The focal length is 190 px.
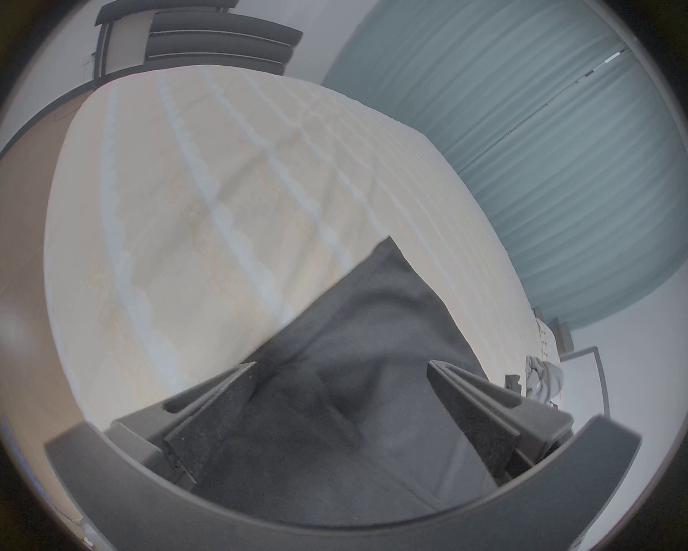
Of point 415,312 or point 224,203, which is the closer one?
point 224,203

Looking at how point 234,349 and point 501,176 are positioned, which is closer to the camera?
point 234,349

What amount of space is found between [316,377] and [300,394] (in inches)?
0.58

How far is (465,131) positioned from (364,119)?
119.0cm

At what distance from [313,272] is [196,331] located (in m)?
0.091

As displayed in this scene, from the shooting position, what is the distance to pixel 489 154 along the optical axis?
95.1cm

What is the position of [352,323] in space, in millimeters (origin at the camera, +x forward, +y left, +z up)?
(140, -7, -37)

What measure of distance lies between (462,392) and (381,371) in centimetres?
8.4

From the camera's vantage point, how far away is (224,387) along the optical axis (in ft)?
0.206

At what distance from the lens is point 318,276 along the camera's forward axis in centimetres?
14.6

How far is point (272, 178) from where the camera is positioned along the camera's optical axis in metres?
0.157

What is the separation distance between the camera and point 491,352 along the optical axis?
0.904 ft

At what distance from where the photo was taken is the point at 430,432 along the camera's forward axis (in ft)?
0.445

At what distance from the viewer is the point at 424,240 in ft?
0.894

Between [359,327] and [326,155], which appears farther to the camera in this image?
[326,155]

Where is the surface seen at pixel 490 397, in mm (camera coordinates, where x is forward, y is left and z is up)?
(49, -54, -44)

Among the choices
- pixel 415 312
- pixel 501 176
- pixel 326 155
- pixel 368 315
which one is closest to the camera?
pixel 368 315

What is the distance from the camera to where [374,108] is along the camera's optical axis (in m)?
1.297

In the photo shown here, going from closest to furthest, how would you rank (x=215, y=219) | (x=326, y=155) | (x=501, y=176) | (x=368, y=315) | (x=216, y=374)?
(x=216, y=374)
(x=215, y=219)
(x=368, y=315)
(x=326, y=155)
(x=501, y=176)

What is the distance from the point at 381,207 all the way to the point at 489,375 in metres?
0.332

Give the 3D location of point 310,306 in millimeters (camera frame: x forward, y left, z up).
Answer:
(132, 24, -22)

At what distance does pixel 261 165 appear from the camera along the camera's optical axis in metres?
0.156

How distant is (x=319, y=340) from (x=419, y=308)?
0.383ft
